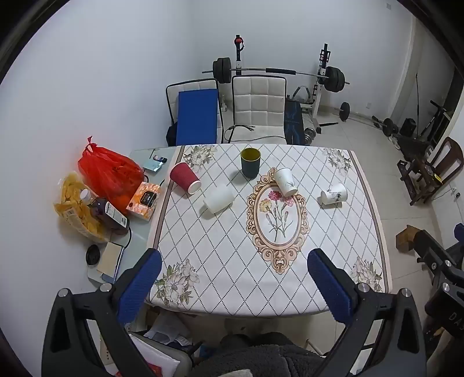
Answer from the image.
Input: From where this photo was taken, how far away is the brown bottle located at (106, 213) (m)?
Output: 0.483 m
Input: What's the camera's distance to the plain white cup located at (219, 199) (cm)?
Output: 59.5 cm
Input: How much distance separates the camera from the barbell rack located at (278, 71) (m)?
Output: 1.592 m
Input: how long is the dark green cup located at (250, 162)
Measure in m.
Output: 0.125 m
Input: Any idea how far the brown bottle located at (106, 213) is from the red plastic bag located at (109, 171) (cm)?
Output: 18.1 cm
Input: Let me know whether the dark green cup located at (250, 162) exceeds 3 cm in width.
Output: yes
